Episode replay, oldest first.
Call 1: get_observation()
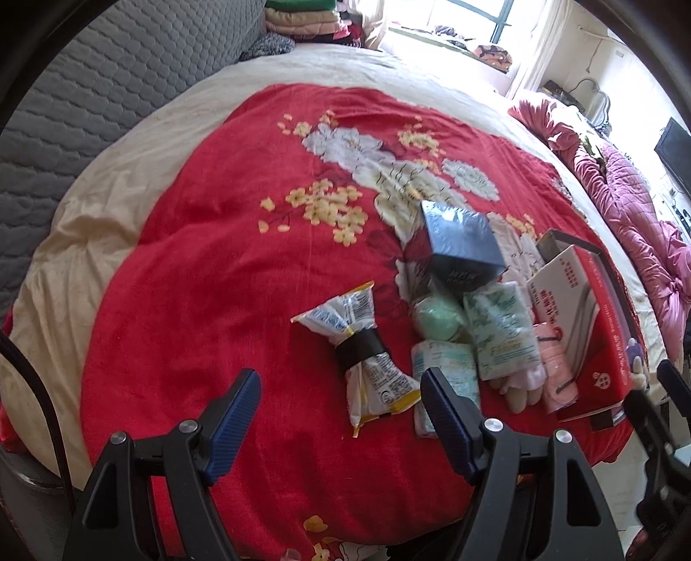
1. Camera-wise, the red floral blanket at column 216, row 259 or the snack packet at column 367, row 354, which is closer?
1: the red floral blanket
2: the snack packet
2
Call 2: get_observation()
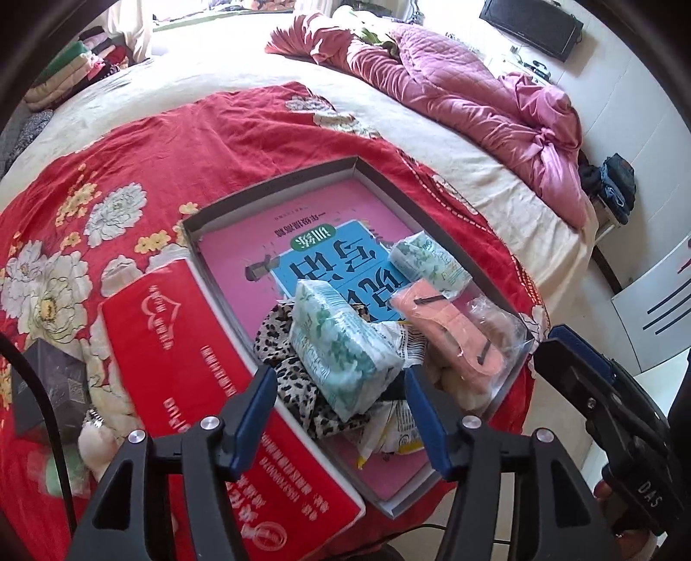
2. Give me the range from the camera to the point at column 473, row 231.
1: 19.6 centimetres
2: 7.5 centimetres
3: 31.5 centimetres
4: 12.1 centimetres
3
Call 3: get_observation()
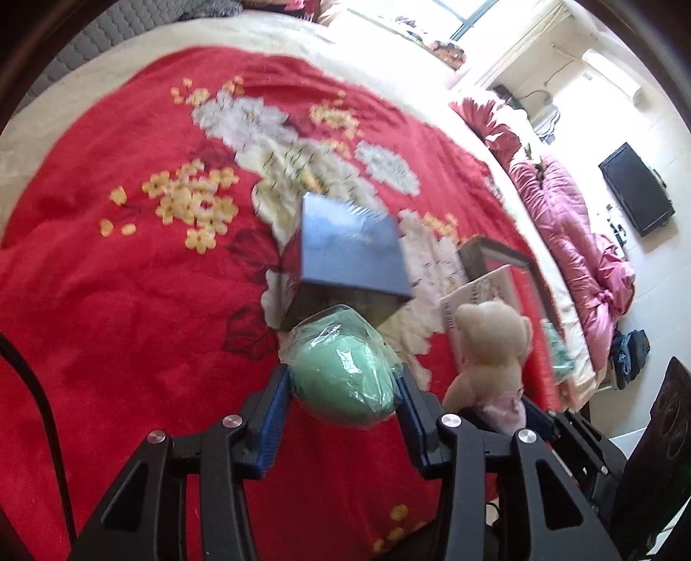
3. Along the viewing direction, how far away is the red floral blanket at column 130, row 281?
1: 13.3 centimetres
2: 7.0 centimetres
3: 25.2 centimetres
1
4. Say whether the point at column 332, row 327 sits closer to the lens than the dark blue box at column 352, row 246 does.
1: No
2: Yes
2
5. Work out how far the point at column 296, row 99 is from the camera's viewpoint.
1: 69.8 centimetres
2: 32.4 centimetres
2
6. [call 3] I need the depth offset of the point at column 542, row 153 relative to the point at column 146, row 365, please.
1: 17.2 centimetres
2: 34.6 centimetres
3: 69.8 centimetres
3
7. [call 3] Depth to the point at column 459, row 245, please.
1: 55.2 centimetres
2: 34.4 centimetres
2
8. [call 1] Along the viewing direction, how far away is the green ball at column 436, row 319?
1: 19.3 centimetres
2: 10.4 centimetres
1
